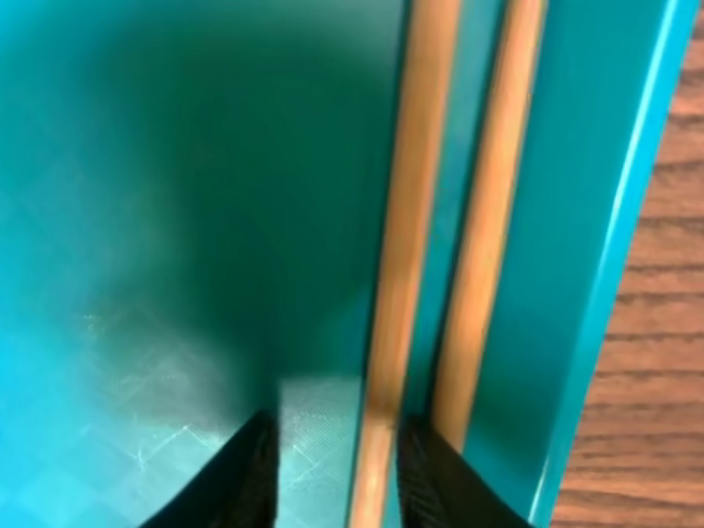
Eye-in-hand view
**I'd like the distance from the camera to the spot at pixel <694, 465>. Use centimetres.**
11.5 cm from the camera.

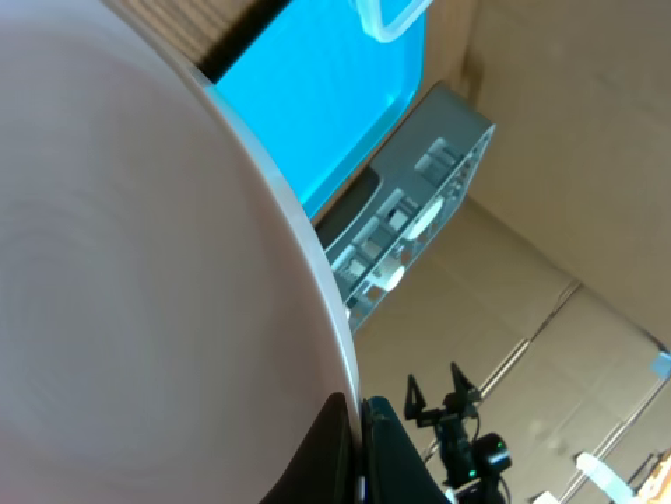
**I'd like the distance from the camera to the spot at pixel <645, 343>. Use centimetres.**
111.0 cm from the camera.

